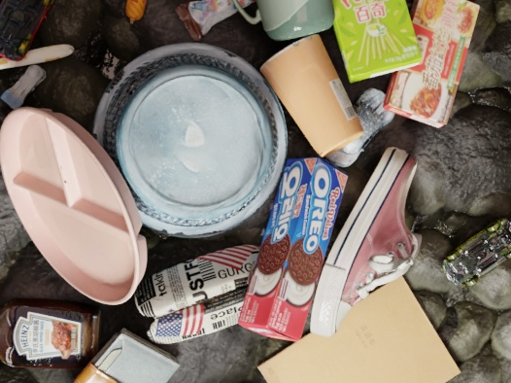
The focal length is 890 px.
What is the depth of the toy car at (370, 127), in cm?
105.6
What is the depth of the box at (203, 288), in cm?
105.2
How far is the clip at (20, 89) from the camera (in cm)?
100.2
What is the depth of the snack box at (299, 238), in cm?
101.5
